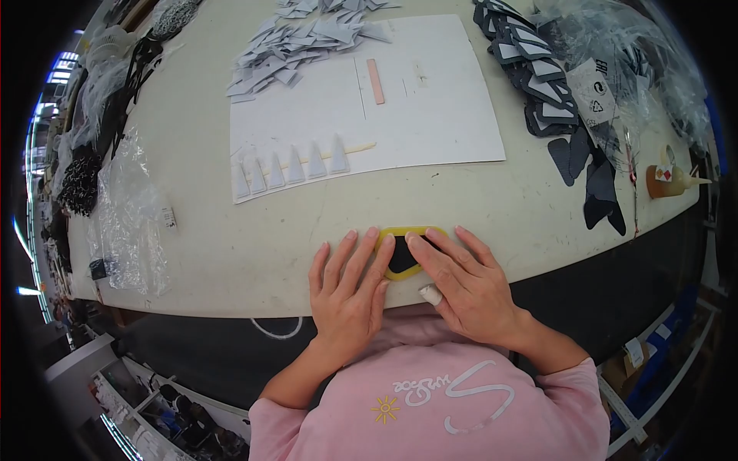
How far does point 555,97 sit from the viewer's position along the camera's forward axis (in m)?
0.191

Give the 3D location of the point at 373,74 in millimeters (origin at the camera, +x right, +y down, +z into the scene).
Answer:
(-4, -201, 256)

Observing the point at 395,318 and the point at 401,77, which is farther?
the point at 395,318

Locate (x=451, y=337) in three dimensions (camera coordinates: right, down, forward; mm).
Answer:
(114, 163, 323)

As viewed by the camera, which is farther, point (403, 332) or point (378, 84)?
point (403, 332)

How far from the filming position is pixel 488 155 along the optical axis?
25.1 cm

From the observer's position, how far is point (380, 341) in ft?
1.161

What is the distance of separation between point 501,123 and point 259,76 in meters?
0.339

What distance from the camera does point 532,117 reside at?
0.757 ft

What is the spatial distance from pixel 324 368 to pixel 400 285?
0.154m

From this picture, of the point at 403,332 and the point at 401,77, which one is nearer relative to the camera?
the point at 401,77

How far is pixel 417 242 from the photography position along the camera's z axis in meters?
0.233

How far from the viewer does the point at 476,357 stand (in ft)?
0.739

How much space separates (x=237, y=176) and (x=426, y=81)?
0.284 metres

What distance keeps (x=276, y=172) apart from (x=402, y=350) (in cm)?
27.9

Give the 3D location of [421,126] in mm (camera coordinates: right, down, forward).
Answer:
(54, -124, 257)

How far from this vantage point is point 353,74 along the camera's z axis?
25.7cm

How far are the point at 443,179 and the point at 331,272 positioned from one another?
0.543 ft

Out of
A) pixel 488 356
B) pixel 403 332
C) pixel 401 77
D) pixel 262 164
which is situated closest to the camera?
pixel 488 356

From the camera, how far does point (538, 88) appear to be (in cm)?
19.4

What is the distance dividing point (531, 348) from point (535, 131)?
0.283m

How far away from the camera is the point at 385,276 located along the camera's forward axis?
0.901ft

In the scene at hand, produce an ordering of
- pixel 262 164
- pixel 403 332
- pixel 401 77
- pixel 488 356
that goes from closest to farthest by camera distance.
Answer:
1. pixel 488 356
2. pixel 401 77
3. pixel 262 164
4. pixel 403 332
